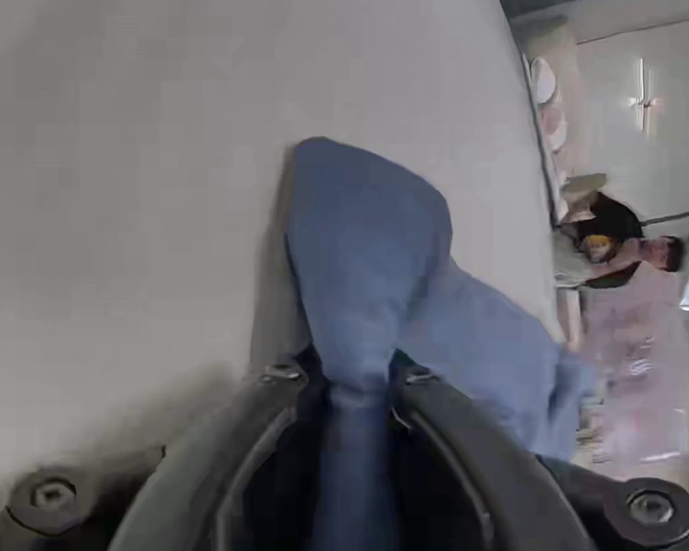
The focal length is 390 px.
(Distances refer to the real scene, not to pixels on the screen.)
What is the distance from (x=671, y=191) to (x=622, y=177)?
100.2cm

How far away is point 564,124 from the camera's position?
286.5 cm

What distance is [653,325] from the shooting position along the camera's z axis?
221.87 inches

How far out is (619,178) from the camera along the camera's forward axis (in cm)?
395.9

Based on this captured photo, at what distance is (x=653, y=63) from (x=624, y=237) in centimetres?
225.4

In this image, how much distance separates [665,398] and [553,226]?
19.881 feet

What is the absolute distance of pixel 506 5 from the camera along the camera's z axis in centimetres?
233.9

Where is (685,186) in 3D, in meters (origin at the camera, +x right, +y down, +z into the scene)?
(4.685, -0.927, 3.842)

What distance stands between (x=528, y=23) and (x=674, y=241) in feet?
6.933

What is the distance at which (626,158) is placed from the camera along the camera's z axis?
3605mm

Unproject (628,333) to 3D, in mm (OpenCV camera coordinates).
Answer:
(5256, 1377, 6031)

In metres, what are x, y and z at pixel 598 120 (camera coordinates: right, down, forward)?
(2.655, -1.492, 3.213)

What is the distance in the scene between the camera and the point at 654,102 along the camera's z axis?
2.786 m

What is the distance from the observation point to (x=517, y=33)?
2471mm

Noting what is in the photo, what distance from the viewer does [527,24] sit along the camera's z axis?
95.70 inches

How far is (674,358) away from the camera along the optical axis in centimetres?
514.9
